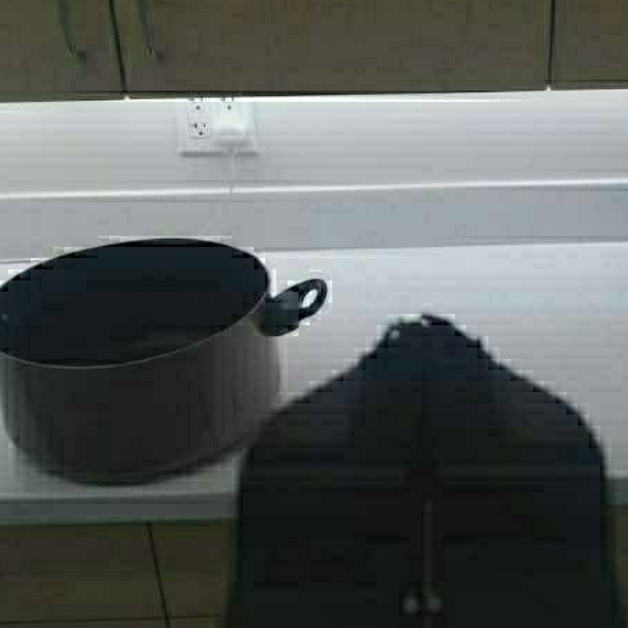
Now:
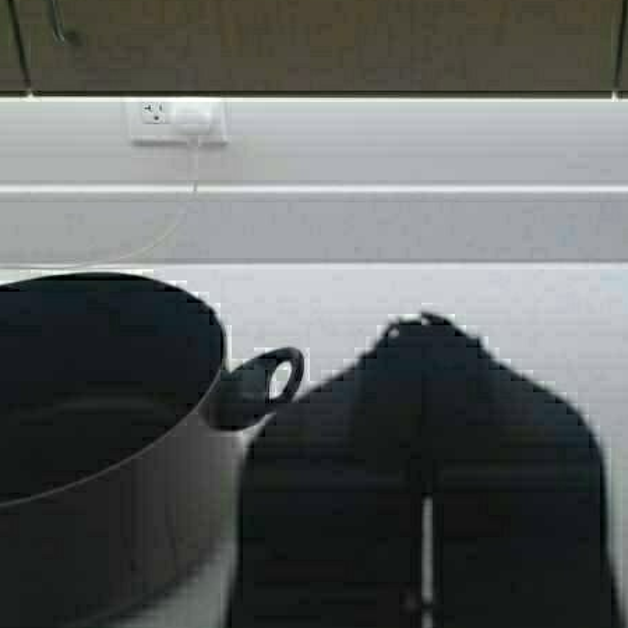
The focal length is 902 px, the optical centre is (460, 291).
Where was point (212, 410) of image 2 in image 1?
[270, 321]
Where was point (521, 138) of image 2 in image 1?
[492, 141]
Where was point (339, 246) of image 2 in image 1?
[349, 234]
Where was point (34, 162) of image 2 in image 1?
[100, 173]
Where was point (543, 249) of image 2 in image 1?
[514, 230]
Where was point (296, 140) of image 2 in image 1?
[313, 147]
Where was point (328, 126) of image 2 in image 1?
[339, 135]
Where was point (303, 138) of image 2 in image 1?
[319, 146]
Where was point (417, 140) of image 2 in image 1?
[410, 144]
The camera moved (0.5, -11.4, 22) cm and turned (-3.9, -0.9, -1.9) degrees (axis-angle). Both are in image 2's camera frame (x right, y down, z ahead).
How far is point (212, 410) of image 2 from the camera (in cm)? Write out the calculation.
In image 1: (270, 321)
Lens distortion: small
Without the rotation = (270, 321) rotated by (3.9, 0.9, 1.9) degrees = (285, 254)
Parallax in y = 254 - 410 = -156 px
Pixels from centre = 254 - 291 = -37 px
Depth = (focal length * move down - pixels from centre * move ahead) / parallax = (902 * (-11.4) - (-37) * 22) / (-156) = (-10282.8 - (-814)) / (-156) = -9468.8 / (-156) = 60.7 cm
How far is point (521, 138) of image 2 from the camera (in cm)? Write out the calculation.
In image 1: (492, 141)
Lens distortion: small
Without the rotation = (492, 141) rotated by (3.9, 0.9, 1.9) degrees = (513, 78)
Parallax in y = 78 - 138 = -60 px
Pixels from centre = 78 - 291 = -213 px
Depth = (focal length * move down - pixels from centre * move ahead) / parallax = (902 * (-11.4) - (-213) * 22) / (-60) = (-10282.8 - (-4686)) / (-60) = -5596.8 / (-60) = 93.3 cm
